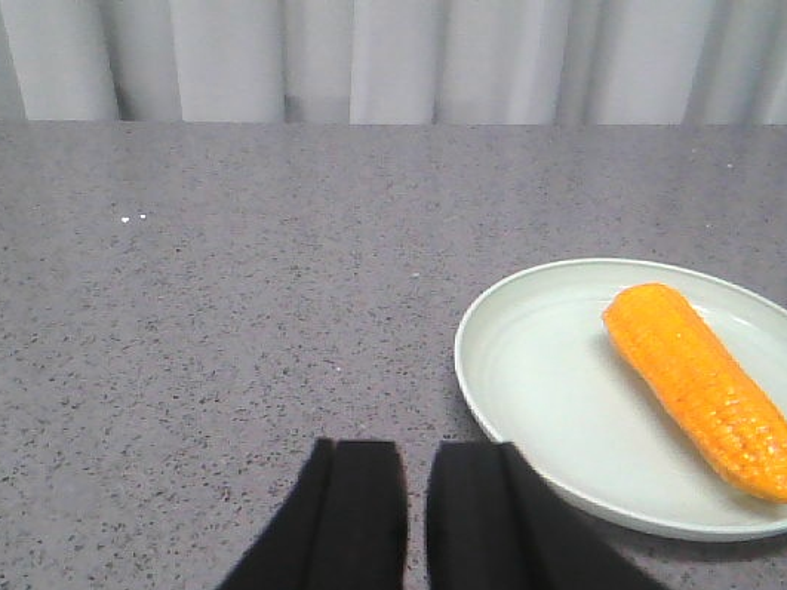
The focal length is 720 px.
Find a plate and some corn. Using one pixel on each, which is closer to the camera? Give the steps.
Plate: at (546, 384), depth: about 38.0 cm
Corn: at (747, 441), depth: about 30.5 cm
Comparison: 30.5 < 38.0
Closer to the camera: corn
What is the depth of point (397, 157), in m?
0.618
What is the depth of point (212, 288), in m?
0.445
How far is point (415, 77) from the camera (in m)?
0.654
